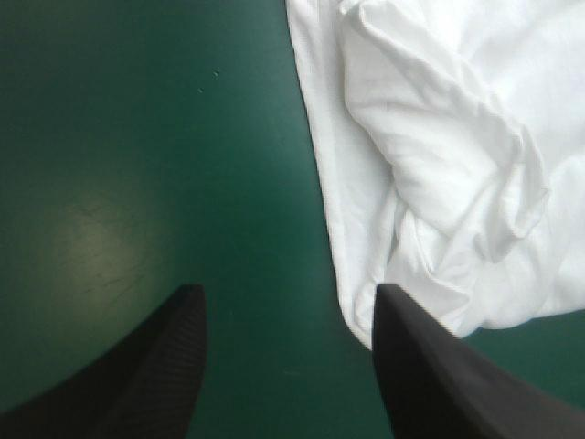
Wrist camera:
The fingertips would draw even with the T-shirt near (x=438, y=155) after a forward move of 134mm.
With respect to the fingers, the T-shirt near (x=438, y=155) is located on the right.
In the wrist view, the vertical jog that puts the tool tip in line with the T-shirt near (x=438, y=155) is 6mm up.
